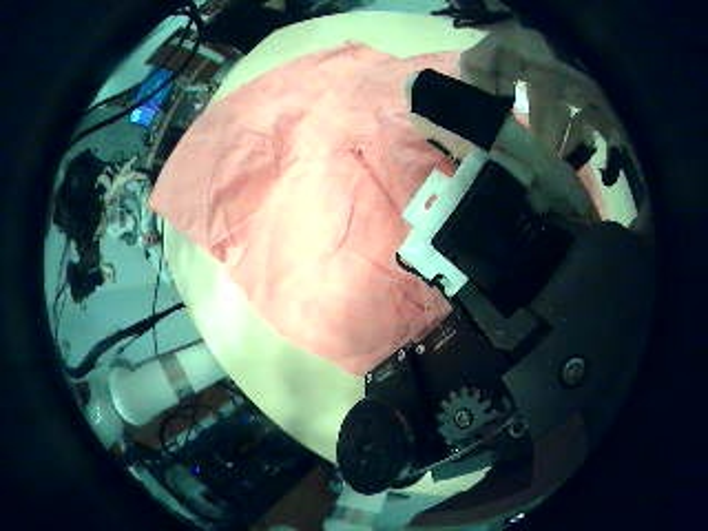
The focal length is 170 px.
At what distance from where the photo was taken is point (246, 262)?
13.7 centimetres

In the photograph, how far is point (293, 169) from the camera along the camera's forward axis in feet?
0.432

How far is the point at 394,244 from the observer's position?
115 millimetres

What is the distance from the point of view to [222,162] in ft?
0.369

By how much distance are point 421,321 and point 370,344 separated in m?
0.045

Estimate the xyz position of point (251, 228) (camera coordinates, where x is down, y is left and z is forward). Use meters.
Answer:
(-0.029, 0.089, 0.138)

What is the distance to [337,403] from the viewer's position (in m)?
0.150

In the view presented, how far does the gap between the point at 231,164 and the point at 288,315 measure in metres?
0.143

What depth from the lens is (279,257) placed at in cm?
13.1

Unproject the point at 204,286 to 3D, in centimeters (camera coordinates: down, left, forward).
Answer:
(4.4, 24.6, 22.8)

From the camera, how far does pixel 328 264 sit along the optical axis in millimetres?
125

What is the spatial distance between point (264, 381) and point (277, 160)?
28.3 cm

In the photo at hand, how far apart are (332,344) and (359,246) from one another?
3.30 inches

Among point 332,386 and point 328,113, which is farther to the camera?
point 332,386

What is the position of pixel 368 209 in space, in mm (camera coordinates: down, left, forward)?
(-37, -14, 116)

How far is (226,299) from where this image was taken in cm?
20.1

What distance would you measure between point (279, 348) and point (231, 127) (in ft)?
0.769

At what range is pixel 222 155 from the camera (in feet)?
0.361

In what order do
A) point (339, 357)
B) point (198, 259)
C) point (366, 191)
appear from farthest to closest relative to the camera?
point (198, 259) > point (339, 357) > point (366, 191)

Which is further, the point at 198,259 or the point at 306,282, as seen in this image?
the point at 198,259

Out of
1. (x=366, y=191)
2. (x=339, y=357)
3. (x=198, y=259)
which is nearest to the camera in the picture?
(x=366, y=191)

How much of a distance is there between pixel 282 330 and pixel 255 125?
18.7cm
